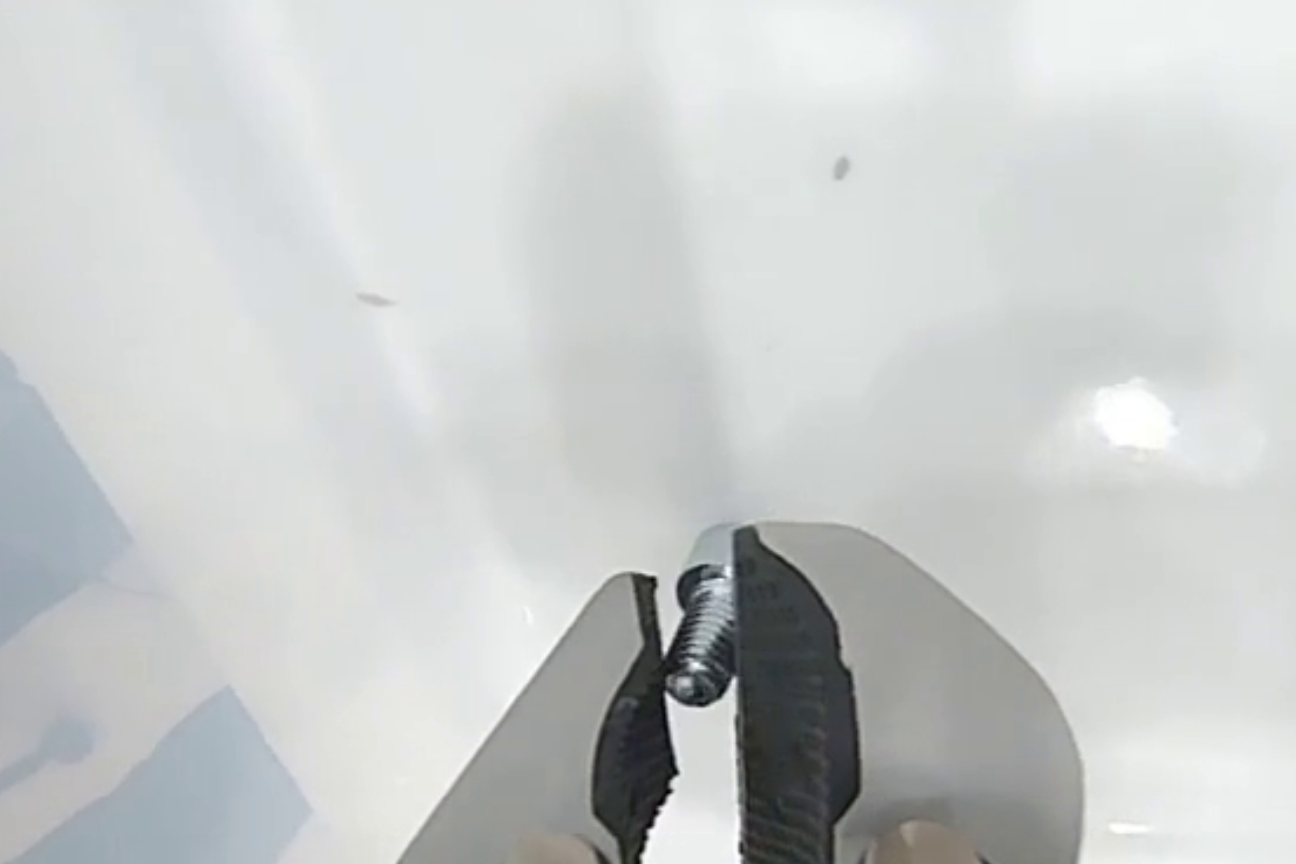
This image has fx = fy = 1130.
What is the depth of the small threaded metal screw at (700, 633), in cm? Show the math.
Real size ≈ 1.8 cm
Opposite edges: (700, 560), (700, 708)
Apparent size = 708 − 560 = 148 px
Depth = focal length × real size ÷ apparent size = 1130 × 1.8 ÷ 148 = 13.7 cm
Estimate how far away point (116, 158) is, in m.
0.112
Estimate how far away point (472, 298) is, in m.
0.117
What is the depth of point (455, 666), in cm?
15.8
